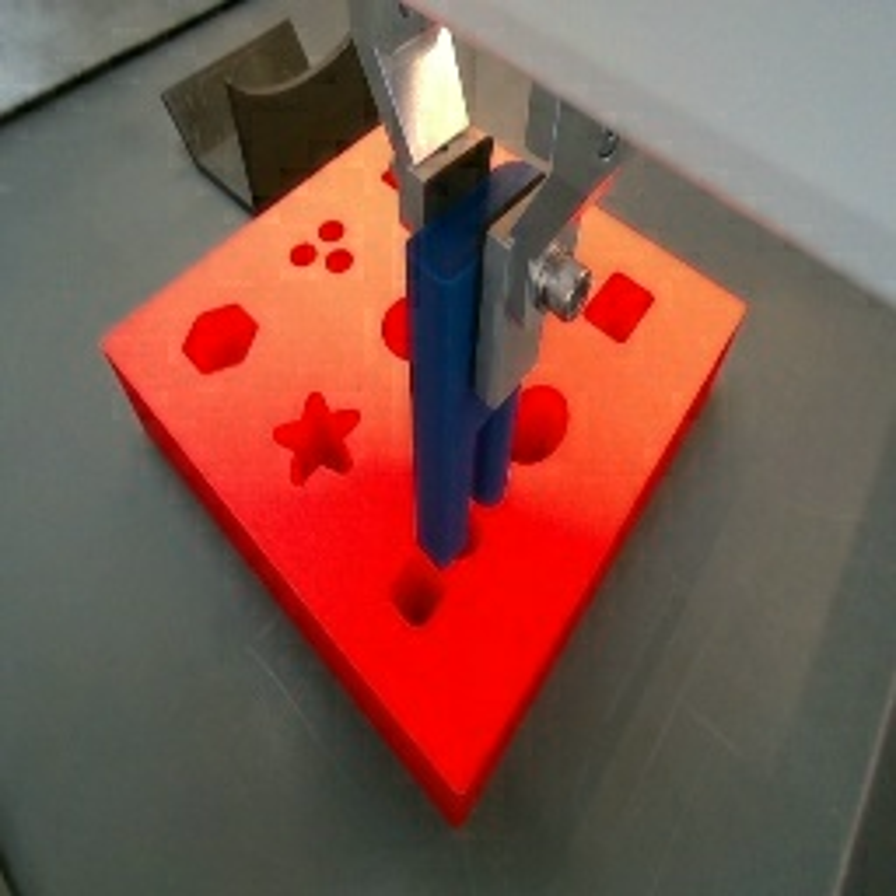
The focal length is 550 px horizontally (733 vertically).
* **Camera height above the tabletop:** 238 mm
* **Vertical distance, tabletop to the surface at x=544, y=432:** 30 mm
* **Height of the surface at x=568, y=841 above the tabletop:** 0 mm
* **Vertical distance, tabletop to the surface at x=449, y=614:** 49 mm
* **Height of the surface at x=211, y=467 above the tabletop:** 50 mm
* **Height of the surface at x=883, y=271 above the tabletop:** 199 mm
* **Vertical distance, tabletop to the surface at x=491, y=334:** 150 mm
